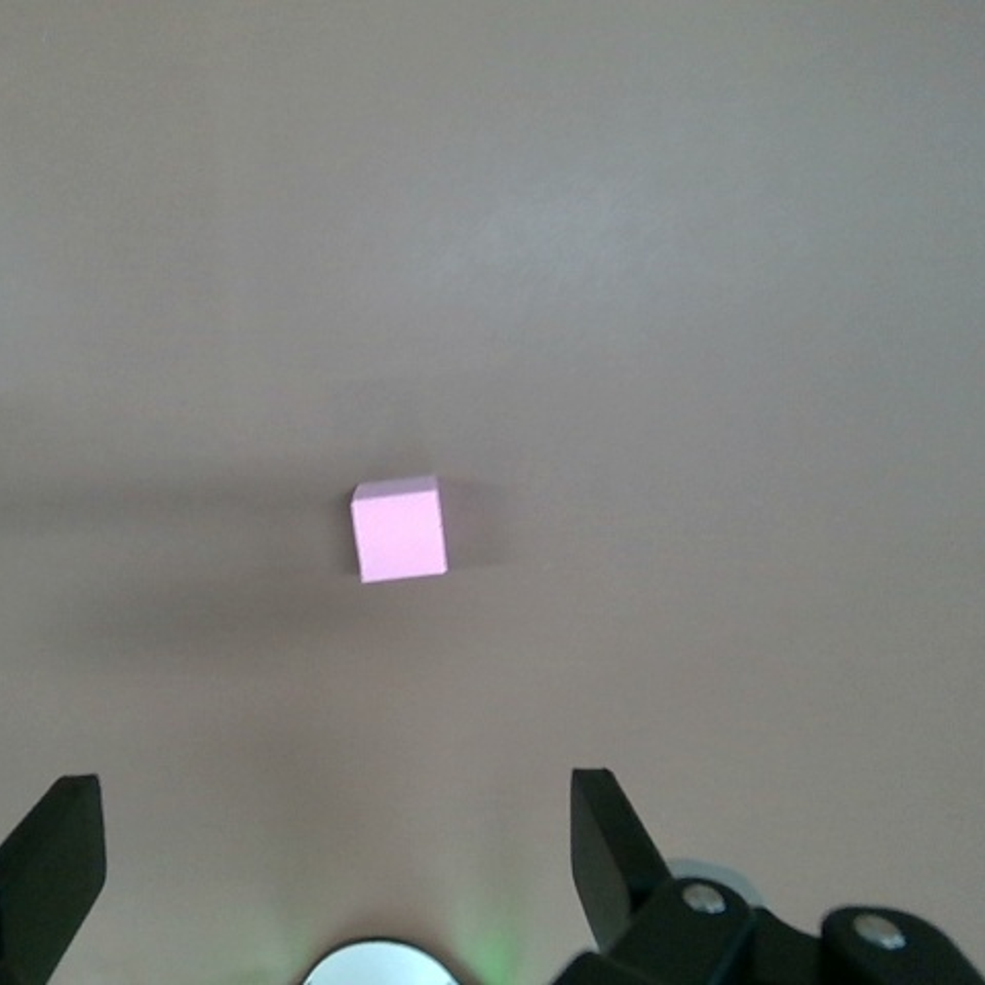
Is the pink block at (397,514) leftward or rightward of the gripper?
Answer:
Right
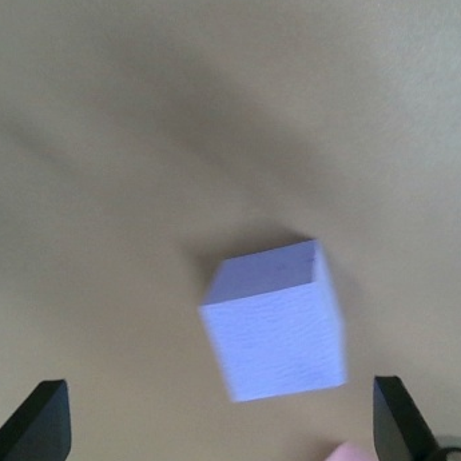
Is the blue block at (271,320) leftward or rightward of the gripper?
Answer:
Right
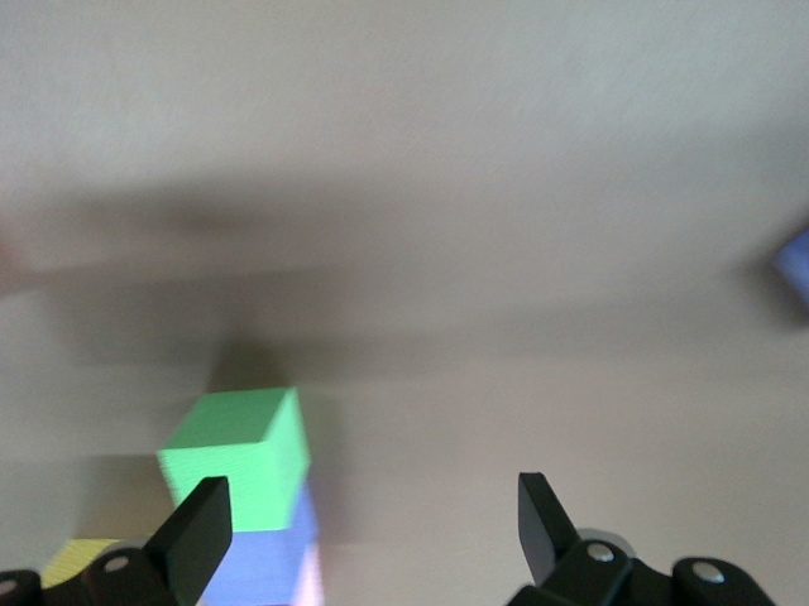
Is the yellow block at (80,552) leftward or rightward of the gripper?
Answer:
Left
